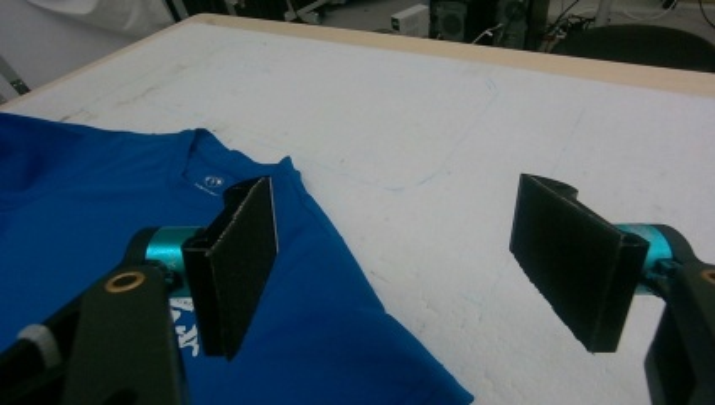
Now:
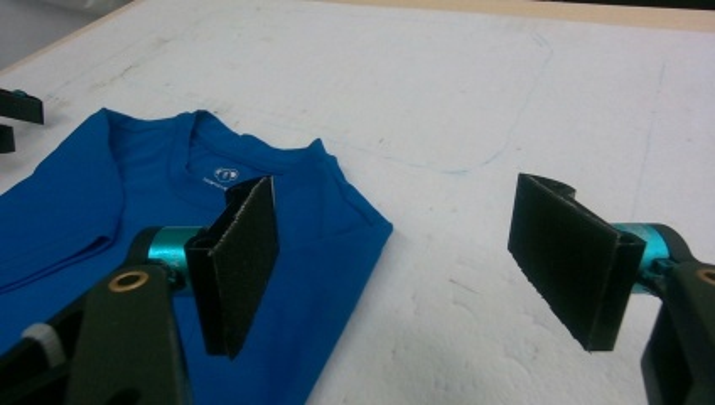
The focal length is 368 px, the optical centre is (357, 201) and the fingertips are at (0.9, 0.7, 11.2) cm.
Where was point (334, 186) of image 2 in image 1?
[295, 195]
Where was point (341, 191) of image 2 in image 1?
[300, 199]
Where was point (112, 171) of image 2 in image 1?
[121, 176]
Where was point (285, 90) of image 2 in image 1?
[274, 115]
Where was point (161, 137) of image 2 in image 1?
[165, 148]
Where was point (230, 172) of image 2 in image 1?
[216, 180]
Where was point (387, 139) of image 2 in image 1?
[347, 159]
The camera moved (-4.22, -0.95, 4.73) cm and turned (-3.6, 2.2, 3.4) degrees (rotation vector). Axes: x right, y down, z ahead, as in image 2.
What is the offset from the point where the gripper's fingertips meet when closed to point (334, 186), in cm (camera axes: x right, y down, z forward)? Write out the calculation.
Match in image 1: (295, 195)
Lens distortion: small
Without the rotation = (295, 195) rotated by (3.6, -2.2, -3.4) degrees = (279, 176)
Shift in x = 279 - 334 = -55 px
Pixels from centre = 279 - 357 = -78 px
Depth = (focal length * move right - pixels from centre * move ahead) / shift = (368 * (-4.22) - (-78) * 4.73) / (-55) = (-1552.96 - (-368.94)) / (-55) = -1184.02 / (-55) = 21.5 cm
Right of the camera = (x - centre x) * depth / focal length = (334 - 357) * 21.5 / 368 = -1.3 cm
Down from the camera = (y - centre y) * depth / focal length = (186 - 201) * 21.5 / 368 = -0.9 cm
From the fingertips = (right, down, depth) - fingertips = (-1.3, -0.9, 21.5) - (0.9, 0.7, 11.2) = (-2.2, -1.6, 10.3) cm
Between the fingers? no
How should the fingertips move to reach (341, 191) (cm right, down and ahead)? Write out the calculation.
Match in image 1: (300, 199)
Lens distortion: small
Without the rotation = (300, 199) rotated by (3.6, -2.2, -3.4) degrees = (285, 180)
Shift in x = 285 - 341 = -56 px
Pixels from centre = 285 - 357 = -72 px
Depth = (focal length * move right - pixels from centre * move ahead) / shift = (368 * (-4.22) - (-72) * 4.73) / (-56) = (-1552.96 - (-340.56)) / (-56) = -1212.4 / (-56) = 21.7 cm
Right of the camera = (x - centre x) * depth / focal length = (341 - 357) * 21.7 / 368 = -0.9 cm
Down from the camera = (y - centre y) * depth / focal length = (191 - 201) * 21.7 / 368 = -0.6 cm
From the fingertips = (right, down, depth) - fingertips = (-0.9, -0.6, 21.7) - (0.9, 0.7, 11.2) = (-1.8, -1.3, 10.5) cm
Between the fingers? no
